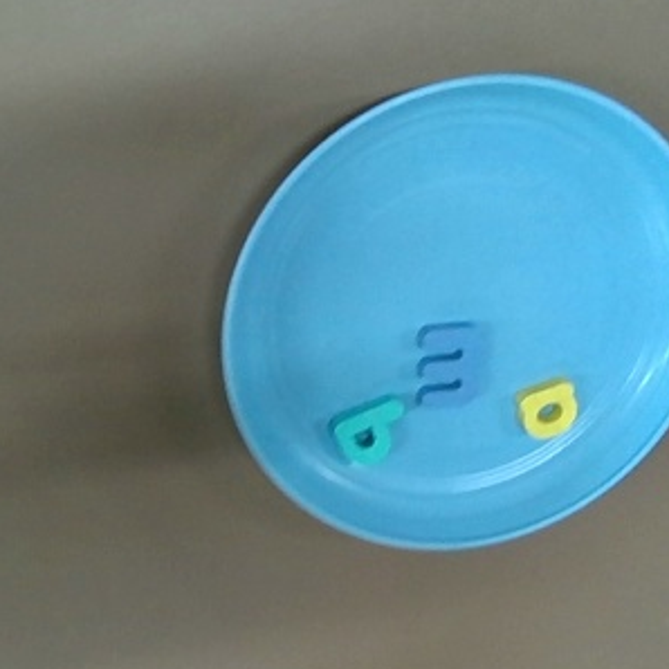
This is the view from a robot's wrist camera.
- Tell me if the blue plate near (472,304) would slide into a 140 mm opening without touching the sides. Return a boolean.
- False
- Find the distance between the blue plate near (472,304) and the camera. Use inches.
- 14.0 in
